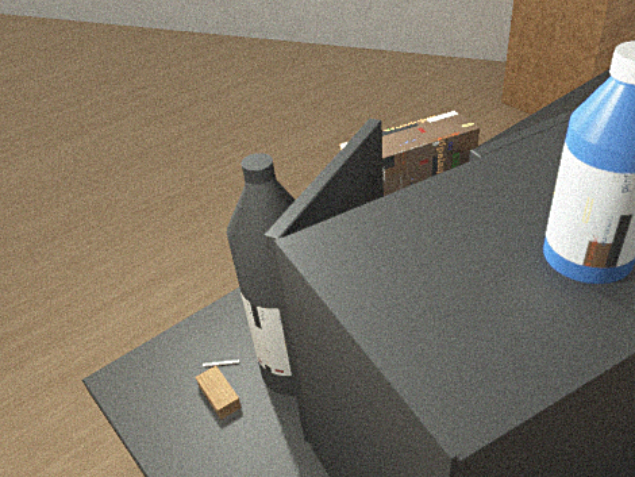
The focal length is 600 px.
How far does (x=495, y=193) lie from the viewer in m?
0.504

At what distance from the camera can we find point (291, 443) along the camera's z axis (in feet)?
2.256

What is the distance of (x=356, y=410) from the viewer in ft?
1.496

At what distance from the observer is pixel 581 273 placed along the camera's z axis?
0.413 m

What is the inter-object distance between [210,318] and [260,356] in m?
0.165

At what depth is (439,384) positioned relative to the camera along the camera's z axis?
14.25 inches

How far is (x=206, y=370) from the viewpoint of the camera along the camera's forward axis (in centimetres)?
78.2

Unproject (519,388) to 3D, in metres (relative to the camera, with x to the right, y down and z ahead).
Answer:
(0.121, 0.090, 0.354)

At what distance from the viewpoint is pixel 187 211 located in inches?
83.63

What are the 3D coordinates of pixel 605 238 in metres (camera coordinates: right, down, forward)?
(0.189, 0.000, 0.388)

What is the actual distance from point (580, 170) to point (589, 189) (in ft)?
0.044

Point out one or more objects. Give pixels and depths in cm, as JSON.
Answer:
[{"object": "block", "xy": [218, 392], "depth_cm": 72.9}, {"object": "bottle", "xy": [612, 168], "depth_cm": 35.7}]

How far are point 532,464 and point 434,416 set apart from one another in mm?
94

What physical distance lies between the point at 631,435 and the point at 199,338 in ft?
1.801

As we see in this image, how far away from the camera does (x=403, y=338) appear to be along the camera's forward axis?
0.393 m
